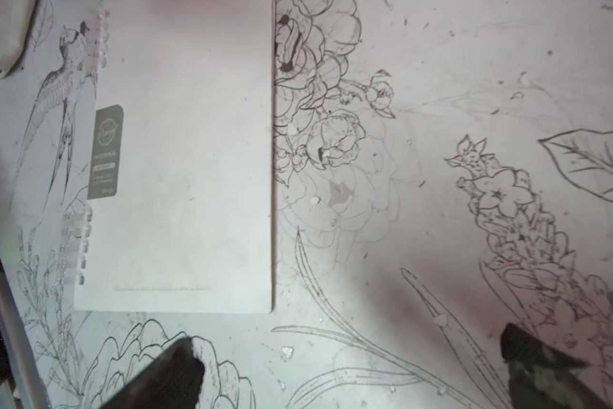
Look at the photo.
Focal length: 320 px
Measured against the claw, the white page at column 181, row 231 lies left.
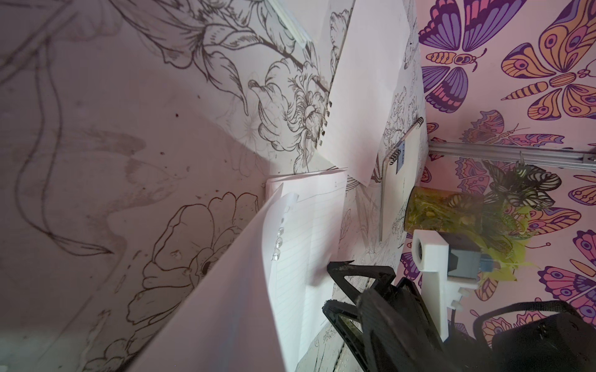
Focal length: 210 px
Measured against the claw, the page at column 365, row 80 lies right.
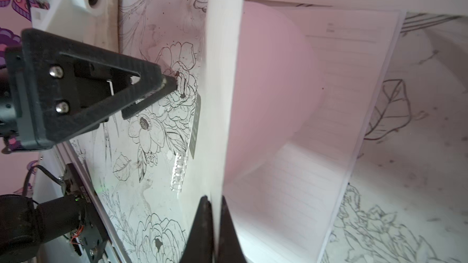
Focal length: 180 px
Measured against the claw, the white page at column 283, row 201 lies right.
